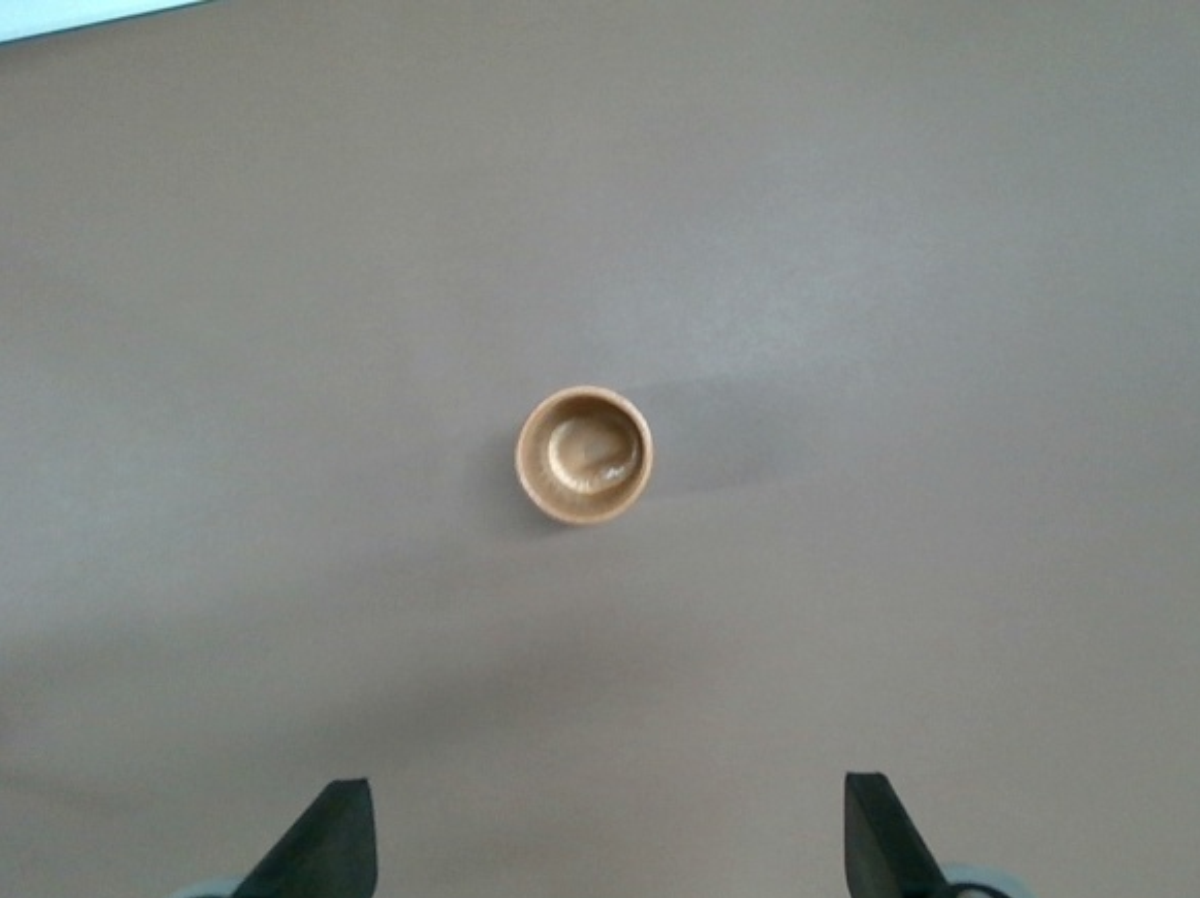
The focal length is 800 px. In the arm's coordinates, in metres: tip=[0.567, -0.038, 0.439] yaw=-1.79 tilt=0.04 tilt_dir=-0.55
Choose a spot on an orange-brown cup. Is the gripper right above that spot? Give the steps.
Orange-brown cup: at (583, 444)
Going straight down, the gripper lands at: (637, 531)
Offset right in the picture ~ -0.037 m
Offset up in the picture ~ 0.065 m
Picture right, in the arm's axes = (cos(yaw), sin(yaw)) = (cos(-1.79), sin(-1.79)) = (-0.217, -0.976)
Picture up, in the arm's axes = (-sin(yaw), cos(yaw)) = (0.976, -0.217)
Move = offset right * picture right + offset up * picture up = -0.037 * (-0.217, -0.976) + 0.065 * (0.976, -0.217) = (0.071, 0.022) m
Target = tip + move = (0.567, -0.038) + (0.071, 0.022) = (0.638, -0.016) m
Distance to move = sqrt(0.071**2 + 0.022**2) = 0.074 m
Lined up (within 0.02 m)? 0.074 >= 0.02, so no
